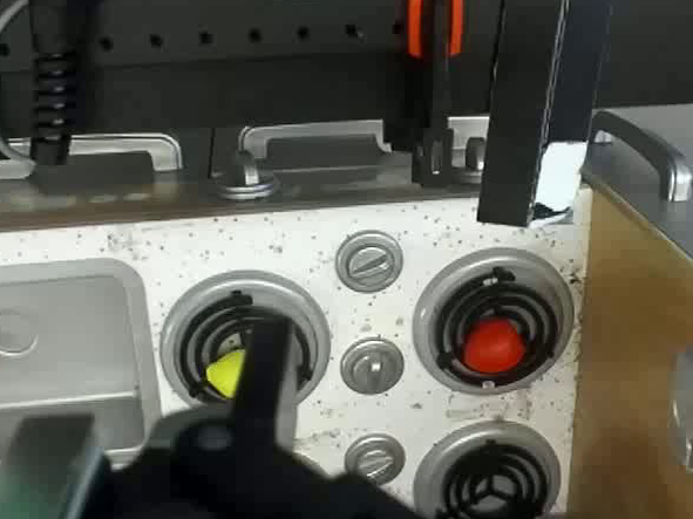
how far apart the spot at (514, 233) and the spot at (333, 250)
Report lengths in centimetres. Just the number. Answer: 14.3
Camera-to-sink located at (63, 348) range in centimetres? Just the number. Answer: 75.5
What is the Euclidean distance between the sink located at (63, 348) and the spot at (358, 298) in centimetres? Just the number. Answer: 26.7
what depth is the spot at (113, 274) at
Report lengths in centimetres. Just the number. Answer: 65.7
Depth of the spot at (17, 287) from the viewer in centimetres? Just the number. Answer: 72.8
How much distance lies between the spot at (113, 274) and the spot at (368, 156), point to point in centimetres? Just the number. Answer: 23.2
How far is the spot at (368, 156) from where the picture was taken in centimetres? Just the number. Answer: 73.4
